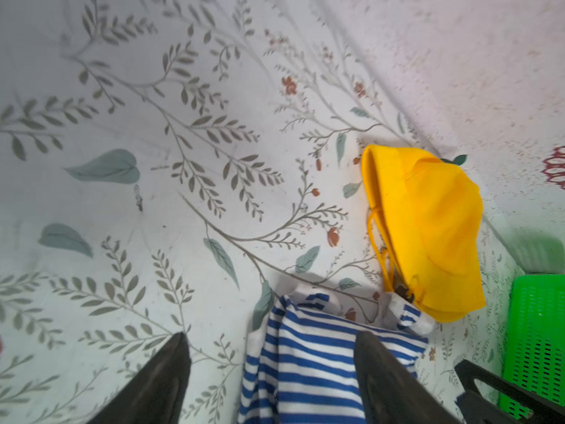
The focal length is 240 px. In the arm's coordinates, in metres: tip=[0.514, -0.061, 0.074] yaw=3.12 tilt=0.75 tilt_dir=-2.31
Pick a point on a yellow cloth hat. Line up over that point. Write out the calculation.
Yellow cloth hat: at (423, 196)
Where the gripper would land: (216, 301)
Gap right in the image ≈ 0.220 m
Gap up in the image ≈ 0.076 m
Image right, in the arm's axes = (cos(yaw), sin(yaw)) = (cos(3.12), sin(3.12)) = (-1.000, 0.022)
Image up, in the arm's axes = (-sin(yaw), cos(yaw)) = (-0.022, -1.000)
Move = gap right × image right + gap up × image up = 0.220 × (-1.000, 0.022) + 0.076 × (-0.022, -1.000) = (-0.222, -0.071) m
New position = tip + move = (0.514, -0.061) + (-0.222, -0.071) = (0.292, -0.132) m
Length of the move = √((-0.222)² + (-0.071)²) = 0.233 m
Lined up before moving (within 0.02 m)? 0.233 ≥ 0.02, so no
